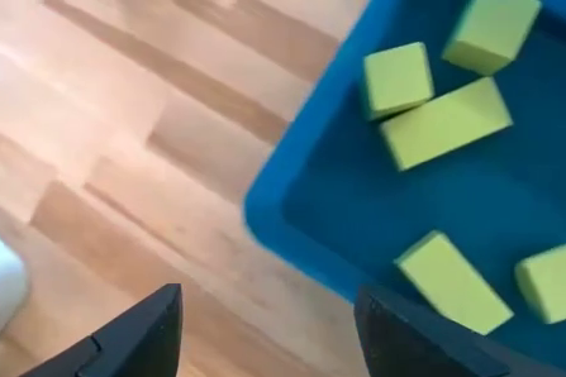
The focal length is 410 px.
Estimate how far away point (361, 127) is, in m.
0.245
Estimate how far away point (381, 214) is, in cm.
24.7
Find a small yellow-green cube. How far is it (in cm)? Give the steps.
Pixel: (396, 67)
Opposite edges: (366, 88), (429, 72)
Span in the image = √((429 - 366)² + (88 - 72)²) = 65 px
Physical span ≈ 3.2 cm
Depth = focal length × physical span / span in the image = 410 × 3.2 / 65 = 20.2 cm
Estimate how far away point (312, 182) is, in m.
0.251
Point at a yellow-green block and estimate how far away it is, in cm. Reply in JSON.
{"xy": [560, 285], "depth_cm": 21.8}
